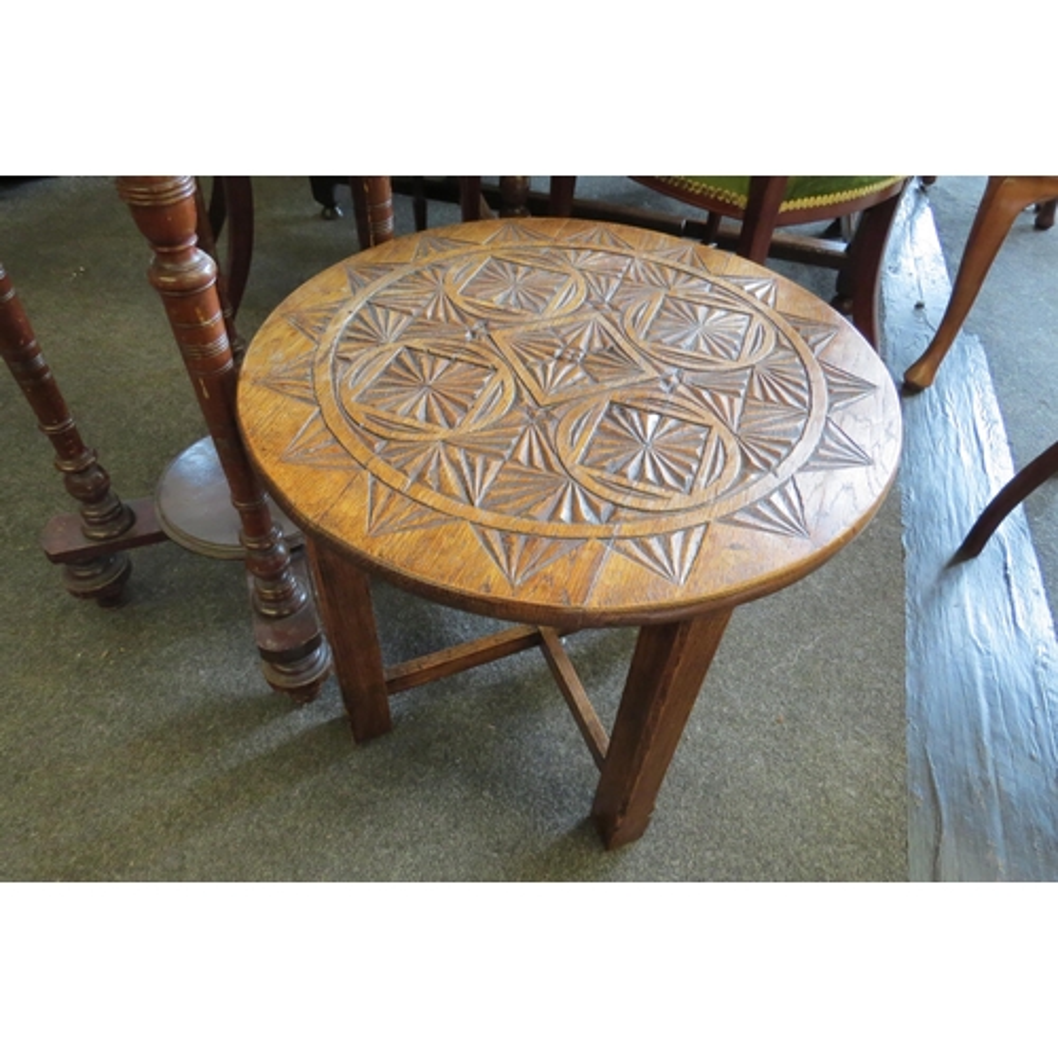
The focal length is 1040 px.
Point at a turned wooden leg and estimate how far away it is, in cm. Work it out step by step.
Position in the image: (216, 405)
Edge pixels: (153, 176), (309, 697)
Apparent span = sqrt((309 - 153)^2 + (697 - 176)^2) = 544 px
Actual span: about 52.0 cm
Distance from the camera = focal length * actual span / apparent span = 1040 * 52.0 / 544 = 99.4 cm
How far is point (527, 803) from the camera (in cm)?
126.5
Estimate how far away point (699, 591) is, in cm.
81.0
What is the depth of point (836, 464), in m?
0.903
